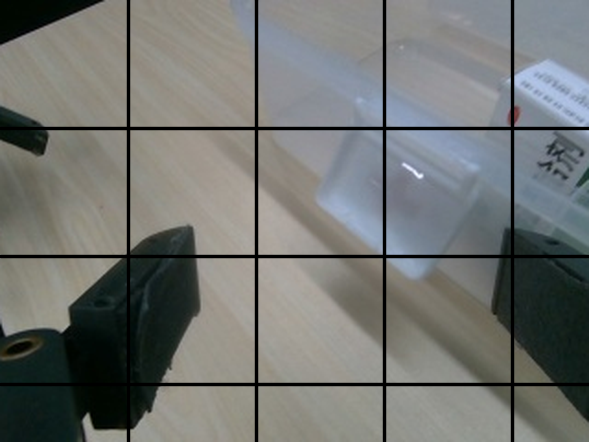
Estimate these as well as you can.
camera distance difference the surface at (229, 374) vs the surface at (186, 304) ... 12.2 cm.
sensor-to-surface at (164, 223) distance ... 27.6 cm.
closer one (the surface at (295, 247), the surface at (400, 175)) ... The surface at (400, 175).
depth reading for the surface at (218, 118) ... 33.3 cm.
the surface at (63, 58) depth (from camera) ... 41.9 cm.
